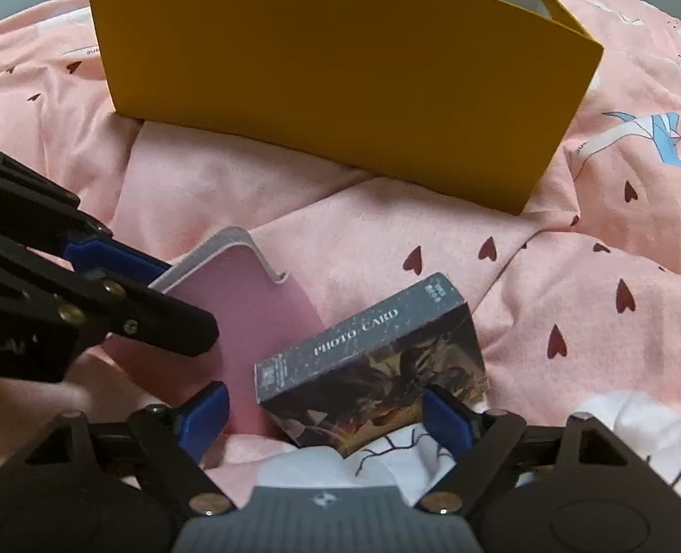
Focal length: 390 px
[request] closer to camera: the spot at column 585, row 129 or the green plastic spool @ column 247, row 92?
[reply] Not found
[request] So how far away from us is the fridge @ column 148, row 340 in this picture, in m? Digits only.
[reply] Can't see any fridge
